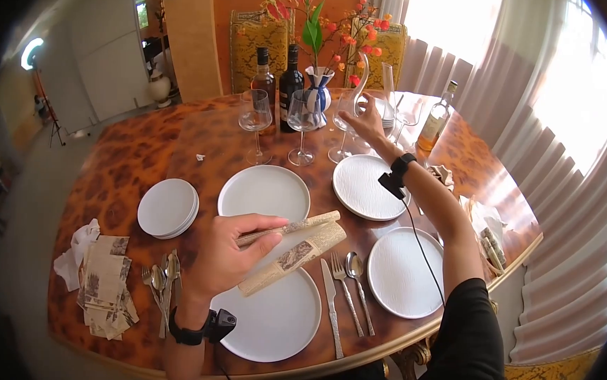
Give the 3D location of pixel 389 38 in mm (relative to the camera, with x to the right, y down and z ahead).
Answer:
(623, -1107, 1212)

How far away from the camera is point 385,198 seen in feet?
1.872

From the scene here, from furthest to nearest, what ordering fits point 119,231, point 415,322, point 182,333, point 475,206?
point 475,206, point 119,231, point 415,322, point 182,333

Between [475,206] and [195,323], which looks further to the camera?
[475,206]

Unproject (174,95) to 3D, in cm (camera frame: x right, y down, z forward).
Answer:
(-178.7, -130.1, 239.5)

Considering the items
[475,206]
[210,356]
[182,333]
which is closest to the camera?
[182,333]

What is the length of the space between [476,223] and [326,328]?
56.4 cm

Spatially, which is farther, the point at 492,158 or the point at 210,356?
the point at 492,158

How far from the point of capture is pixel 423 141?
2.360 feet

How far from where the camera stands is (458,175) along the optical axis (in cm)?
66.4

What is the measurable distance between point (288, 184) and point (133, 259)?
1.517ft

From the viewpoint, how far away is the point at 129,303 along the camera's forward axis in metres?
0.334

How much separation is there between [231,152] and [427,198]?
0.574 metres

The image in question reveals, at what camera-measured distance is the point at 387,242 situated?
0.483 metres

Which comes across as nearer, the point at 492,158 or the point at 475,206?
the point at 475,206

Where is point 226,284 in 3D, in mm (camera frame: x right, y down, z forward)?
(-86, 105, 214)

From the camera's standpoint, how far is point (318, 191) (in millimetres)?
592

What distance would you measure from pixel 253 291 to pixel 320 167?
486mm

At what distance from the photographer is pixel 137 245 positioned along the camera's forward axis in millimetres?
439

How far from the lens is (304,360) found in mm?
325

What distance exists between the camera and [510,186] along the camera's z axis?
105.8 centimetres

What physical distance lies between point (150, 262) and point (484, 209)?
1025 mm

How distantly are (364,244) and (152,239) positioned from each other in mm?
538
